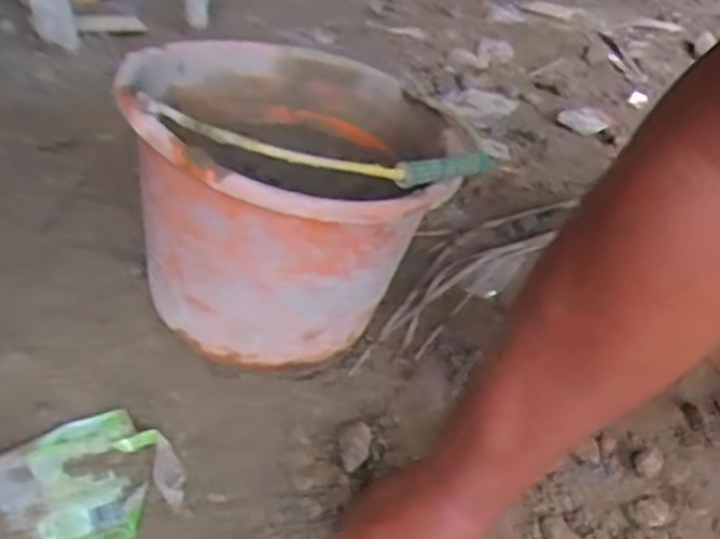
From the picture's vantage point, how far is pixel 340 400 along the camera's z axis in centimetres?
65.8

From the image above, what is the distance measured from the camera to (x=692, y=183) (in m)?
0.307

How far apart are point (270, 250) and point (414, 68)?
938 mm

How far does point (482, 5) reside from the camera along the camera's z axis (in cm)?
183.9

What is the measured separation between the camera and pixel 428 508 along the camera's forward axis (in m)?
0.423

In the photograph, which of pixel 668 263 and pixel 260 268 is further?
pixel 260 268

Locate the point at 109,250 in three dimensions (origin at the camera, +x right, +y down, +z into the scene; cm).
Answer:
(-26.4, -2.0, 77.8)

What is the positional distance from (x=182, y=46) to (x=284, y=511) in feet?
1.407

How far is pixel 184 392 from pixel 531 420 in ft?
1.165

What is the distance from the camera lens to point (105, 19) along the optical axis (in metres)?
1.409

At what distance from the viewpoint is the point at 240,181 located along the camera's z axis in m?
0.493

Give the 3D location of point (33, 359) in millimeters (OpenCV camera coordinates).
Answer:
(-285, 79, 647)

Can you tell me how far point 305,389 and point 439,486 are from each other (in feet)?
0.828

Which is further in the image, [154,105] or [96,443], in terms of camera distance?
[96,443]

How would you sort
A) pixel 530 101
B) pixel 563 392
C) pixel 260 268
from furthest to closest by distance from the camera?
pixel 530 101, pixel 260 268, pixel 563 392

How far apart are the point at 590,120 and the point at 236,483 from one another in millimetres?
939

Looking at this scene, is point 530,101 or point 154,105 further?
point 530,101

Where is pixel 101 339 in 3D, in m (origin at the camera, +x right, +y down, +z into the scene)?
(-0.235, 0.063, 0.675)

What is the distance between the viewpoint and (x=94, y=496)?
0.571 m

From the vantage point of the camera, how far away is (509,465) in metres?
0.401

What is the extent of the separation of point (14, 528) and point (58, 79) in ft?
2.721

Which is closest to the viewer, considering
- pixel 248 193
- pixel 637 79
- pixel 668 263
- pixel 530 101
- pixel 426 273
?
pixel 668 263

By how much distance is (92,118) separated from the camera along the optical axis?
3.554 feet
